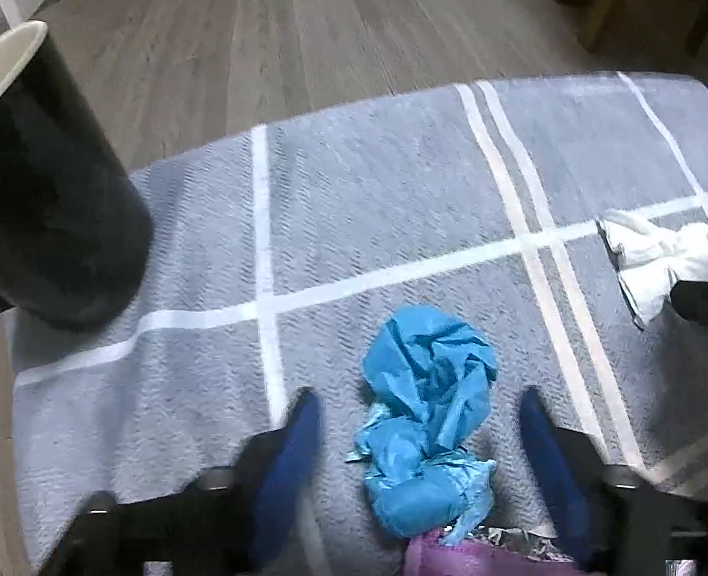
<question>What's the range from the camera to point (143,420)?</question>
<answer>About 0.143 m</answer>
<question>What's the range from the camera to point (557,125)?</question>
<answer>About 0.205 m</answer>
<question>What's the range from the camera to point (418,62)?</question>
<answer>About 0.583 m</answer>
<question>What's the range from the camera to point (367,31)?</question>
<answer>About 0.632 m</answer>
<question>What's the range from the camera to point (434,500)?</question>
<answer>About 0.101 m</answer>
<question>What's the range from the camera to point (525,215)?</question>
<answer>About 0.181 m</answer>
